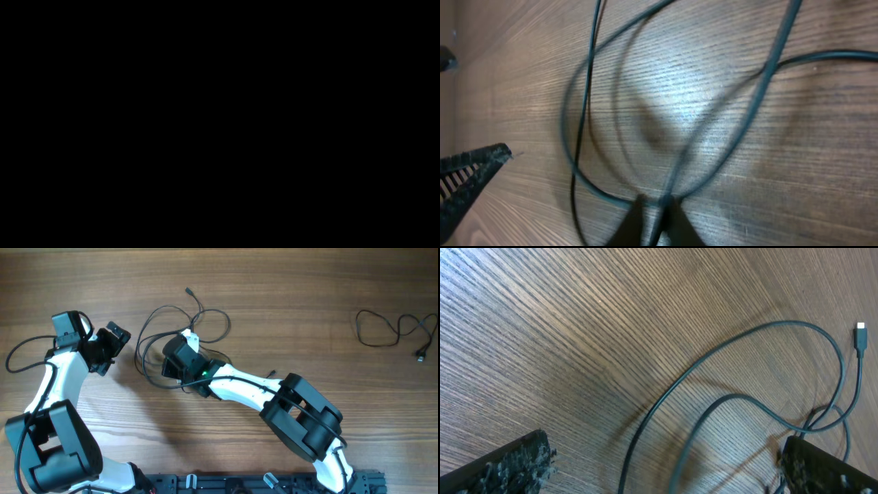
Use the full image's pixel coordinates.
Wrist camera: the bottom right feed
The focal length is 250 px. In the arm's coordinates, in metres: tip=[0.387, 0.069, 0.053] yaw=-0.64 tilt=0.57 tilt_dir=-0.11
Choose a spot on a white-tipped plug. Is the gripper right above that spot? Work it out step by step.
White-tipped plug: pixel (861, 336)
Spot straight below the gripper: (616, 395)
Offset right in the picture ≈ 0.289 m
Offset up in the picture ≈ 0.027 m
Picture right, in the arm's axes = (cos(yaw), sin(yaw)) = (cos(-0.64), sin(-0.64)) = (0.802, -0.597)
Picture up, in the arm's axes = (-sin(yaw), cos(yaw)) = (0.597, 0.802)
Move = offset right * picture right + offset up * picture up = 0.289 * (0.802, -0.597) + 0.027 * (0.597, 0.802) = (0.248, -0.151) m
New position = tip + move = (0.387, 0.069) + (0.248, -0.151) = (0.635, -0.082) m
Distance to move = sqrt(0.248^2 + (-0.151)^2) = 0.290 m
Lined up (within 0.02 m)? 0.290 >= 0.02, so no
